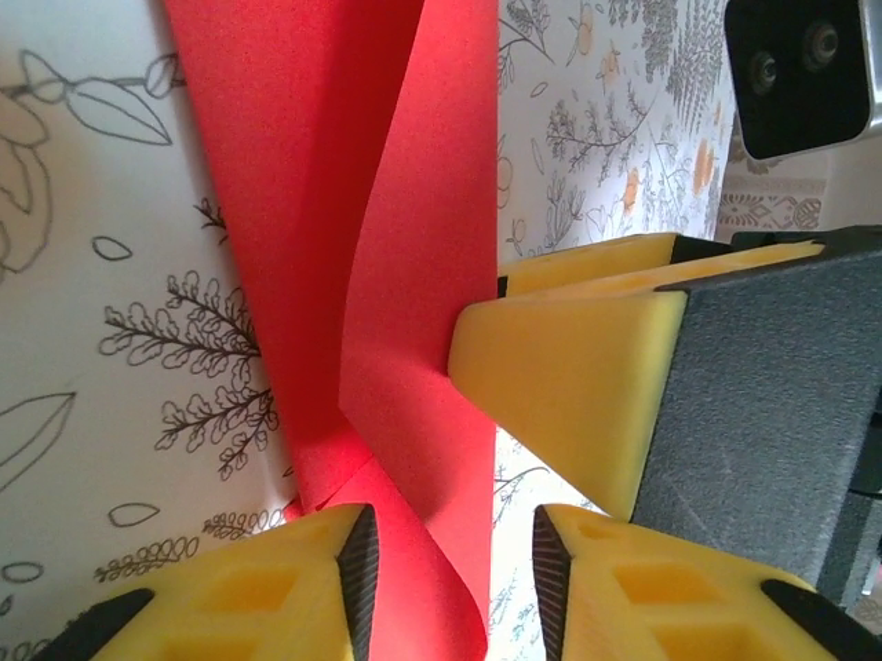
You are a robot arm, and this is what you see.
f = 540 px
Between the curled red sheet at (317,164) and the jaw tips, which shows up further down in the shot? the jaw tips
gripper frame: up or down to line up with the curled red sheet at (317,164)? up
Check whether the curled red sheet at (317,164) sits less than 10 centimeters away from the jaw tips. yes
